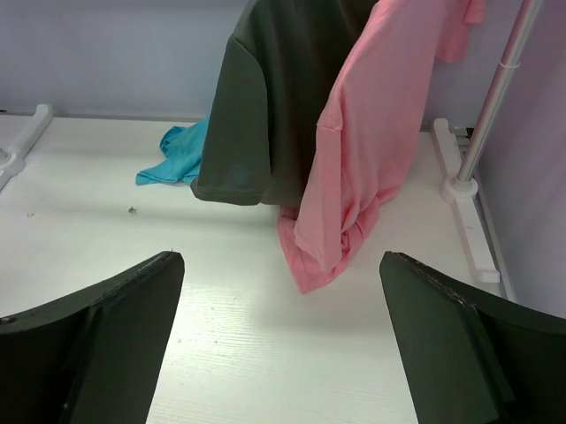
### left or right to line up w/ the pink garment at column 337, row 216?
right

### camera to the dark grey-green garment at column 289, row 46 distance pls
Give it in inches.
12.2 inches

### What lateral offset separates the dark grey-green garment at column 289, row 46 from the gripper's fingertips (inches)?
0.3 inches right

